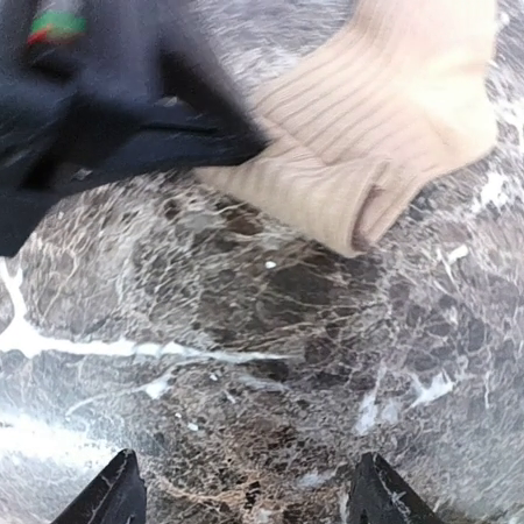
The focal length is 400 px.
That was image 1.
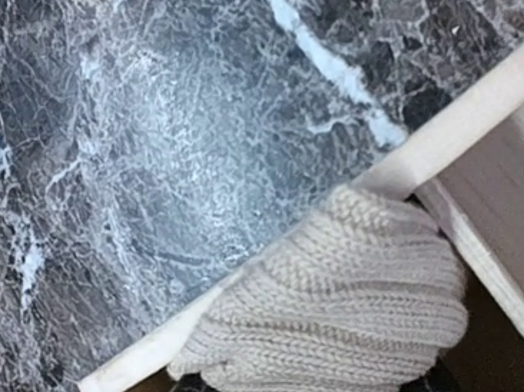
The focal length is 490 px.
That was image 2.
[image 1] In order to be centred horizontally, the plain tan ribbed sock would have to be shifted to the left.
